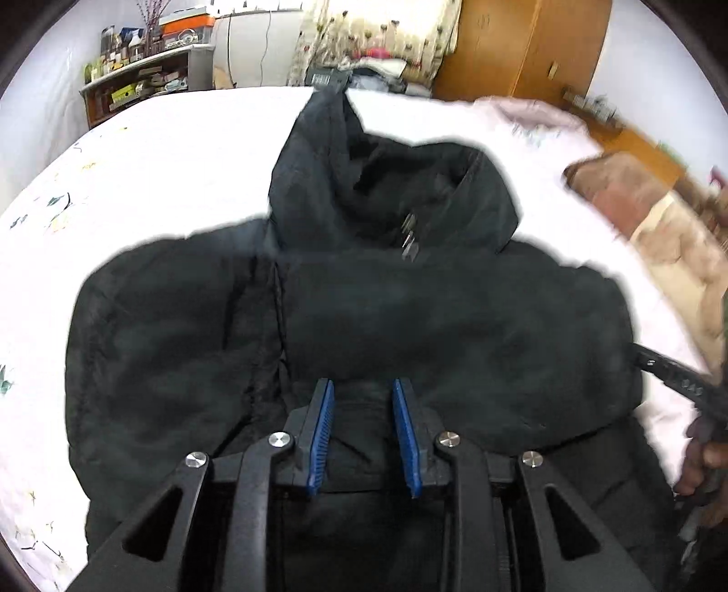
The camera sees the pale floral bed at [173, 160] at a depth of thirty centimetres.
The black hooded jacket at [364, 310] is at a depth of fourteen centimetres.
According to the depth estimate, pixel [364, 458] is eleven centimetres from the camera.
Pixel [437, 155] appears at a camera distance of thirty centimetres.
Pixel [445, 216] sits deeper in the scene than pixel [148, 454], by fifteen centimetres.
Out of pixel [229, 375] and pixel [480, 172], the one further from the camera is pixel [480, 172].
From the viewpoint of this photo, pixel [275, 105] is fifty-two centimetres away.
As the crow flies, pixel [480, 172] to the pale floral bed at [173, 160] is forty-one centimetres.
